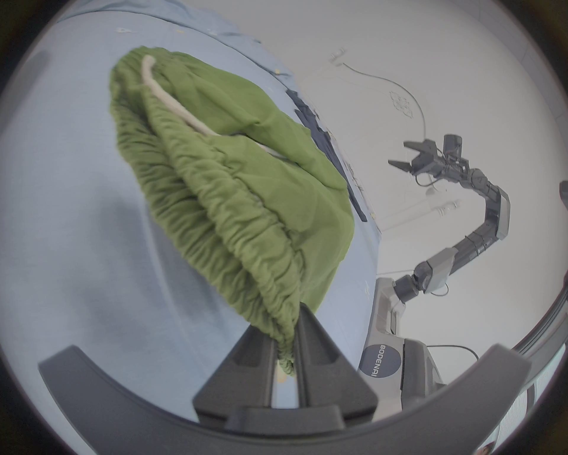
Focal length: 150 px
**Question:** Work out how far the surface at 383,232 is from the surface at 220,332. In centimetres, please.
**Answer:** That's roughly 103.9 cm.

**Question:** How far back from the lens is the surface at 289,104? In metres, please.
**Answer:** It's roughly 0.489 m from the lens.

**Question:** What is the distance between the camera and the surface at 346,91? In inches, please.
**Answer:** Close to 32.3 in.

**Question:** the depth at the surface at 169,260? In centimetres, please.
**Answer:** The depth is 7.3 cm.

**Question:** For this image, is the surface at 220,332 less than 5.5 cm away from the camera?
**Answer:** no

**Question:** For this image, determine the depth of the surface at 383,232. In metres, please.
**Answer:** The depth is 0.869 m.

